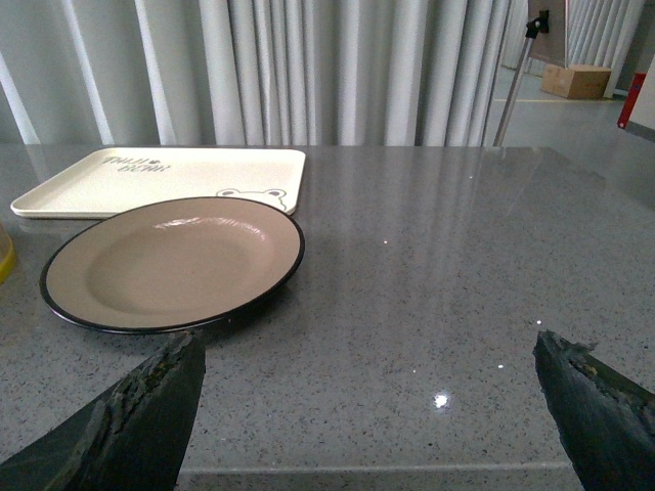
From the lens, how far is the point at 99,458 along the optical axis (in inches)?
2.53

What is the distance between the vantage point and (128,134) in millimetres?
814

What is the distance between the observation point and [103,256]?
38.3cm

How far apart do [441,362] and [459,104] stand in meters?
0.613

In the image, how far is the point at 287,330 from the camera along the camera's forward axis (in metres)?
0.343

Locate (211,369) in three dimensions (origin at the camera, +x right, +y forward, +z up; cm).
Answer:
(-8.7, 30.4, -8.9)

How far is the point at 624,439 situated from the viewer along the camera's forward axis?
7.2cm

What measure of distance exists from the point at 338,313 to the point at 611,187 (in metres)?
0.546

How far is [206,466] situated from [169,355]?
189 millimetres

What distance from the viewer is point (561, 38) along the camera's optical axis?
99.0 cm

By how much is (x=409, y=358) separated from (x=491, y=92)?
63.2 cm

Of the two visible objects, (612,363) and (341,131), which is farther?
(341,131)

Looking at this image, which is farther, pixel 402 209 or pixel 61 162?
pixel 61 162

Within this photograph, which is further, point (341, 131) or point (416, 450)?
point (341, 131)

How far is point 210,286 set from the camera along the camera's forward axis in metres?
0.370

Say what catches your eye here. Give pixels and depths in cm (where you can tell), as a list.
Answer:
- cardboard box (579, 79)
- tan plate (173, 260): 40.5 cm
- cream tray (154, 180): 64.0 cm

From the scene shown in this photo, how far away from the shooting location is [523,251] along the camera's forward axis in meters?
0.464

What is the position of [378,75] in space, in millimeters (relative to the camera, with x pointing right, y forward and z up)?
(95, 769, 332)
